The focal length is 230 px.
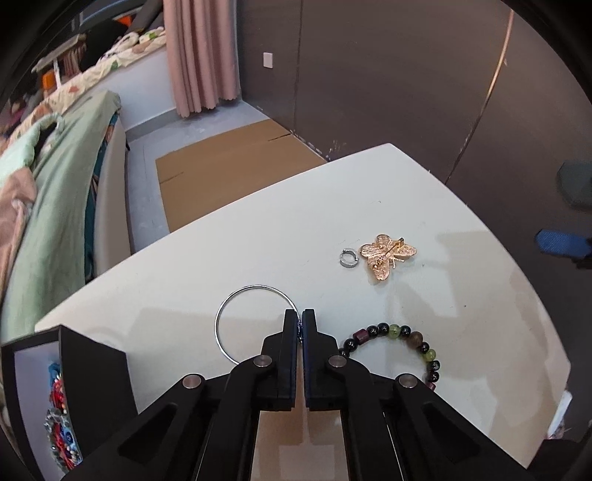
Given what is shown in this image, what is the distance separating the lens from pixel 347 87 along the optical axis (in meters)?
0.603

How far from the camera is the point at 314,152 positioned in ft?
3.122

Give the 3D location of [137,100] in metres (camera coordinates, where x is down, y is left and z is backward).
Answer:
(-0.978, 1.003, -0.890)

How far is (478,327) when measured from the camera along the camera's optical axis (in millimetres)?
125

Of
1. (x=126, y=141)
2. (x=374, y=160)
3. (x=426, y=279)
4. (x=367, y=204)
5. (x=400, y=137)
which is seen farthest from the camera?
(x=126, y=141)

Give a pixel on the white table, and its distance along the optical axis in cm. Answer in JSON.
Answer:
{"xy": [184, 259], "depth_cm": 14.7}

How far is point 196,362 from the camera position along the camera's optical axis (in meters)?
0.113

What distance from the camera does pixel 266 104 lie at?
3.582 feet

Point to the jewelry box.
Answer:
[70,374]

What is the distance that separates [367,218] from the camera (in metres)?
0.171

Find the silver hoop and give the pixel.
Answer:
(255, 322)

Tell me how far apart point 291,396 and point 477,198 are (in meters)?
0.621

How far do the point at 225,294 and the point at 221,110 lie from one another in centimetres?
156.4

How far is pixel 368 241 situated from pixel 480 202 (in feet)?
1.671

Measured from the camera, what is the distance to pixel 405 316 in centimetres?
13.2

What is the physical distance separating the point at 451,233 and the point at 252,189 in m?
0.751

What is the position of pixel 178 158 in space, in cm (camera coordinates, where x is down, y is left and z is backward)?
(-48.8, 58.6, -93.4)

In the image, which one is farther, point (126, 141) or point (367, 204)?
point (126, 141)

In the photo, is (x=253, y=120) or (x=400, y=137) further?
(x=253, y=120)

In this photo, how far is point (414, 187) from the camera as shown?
193 mm
